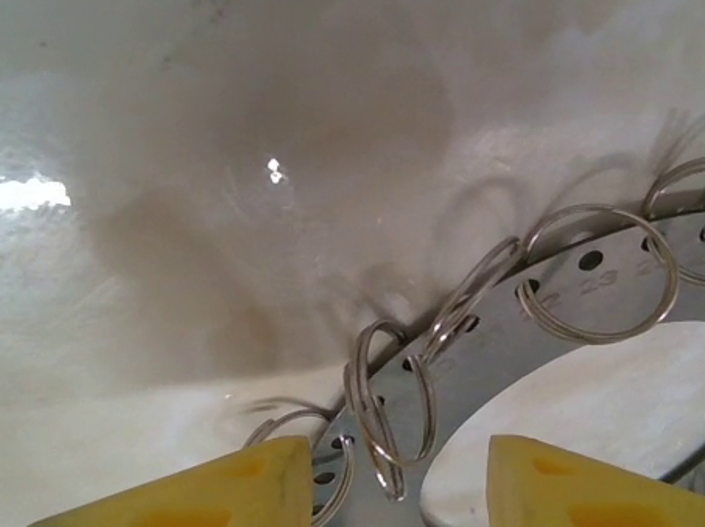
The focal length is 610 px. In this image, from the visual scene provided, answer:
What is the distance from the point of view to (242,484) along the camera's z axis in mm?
77

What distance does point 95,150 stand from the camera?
0.07 m

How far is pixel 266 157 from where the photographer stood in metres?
0.08

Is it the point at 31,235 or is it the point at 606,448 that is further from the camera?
the point at 606,448

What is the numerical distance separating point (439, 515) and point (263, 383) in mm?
71

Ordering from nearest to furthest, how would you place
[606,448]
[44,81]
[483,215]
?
[44,81], [483,215], [606,448]

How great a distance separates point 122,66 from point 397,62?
31 millimetres

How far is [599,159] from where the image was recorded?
89mm

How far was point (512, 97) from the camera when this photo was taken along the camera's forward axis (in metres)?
0.08

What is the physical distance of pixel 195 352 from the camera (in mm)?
96

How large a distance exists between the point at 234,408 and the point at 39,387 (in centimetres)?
2.9

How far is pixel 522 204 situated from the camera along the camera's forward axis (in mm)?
91

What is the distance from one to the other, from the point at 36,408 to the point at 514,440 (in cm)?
7.1

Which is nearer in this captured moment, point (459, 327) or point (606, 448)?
point (459, 327)

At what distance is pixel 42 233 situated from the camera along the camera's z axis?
7.7 centimetres

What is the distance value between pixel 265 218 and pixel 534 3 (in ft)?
0.14

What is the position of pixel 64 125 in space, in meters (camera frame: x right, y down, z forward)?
(-0.032, -0.015, 0.069)

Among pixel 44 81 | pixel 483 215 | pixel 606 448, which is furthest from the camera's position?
pixel 606 448

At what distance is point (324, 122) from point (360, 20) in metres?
0.01

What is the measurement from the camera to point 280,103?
72mm

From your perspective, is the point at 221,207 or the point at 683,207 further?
the point at 683,207

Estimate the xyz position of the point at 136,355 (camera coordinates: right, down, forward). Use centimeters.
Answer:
(-3.2, 1.3, 9.3)

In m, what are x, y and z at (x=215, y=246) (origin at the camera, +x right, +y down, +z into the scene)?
(-0.018, -0.002, 0.084)
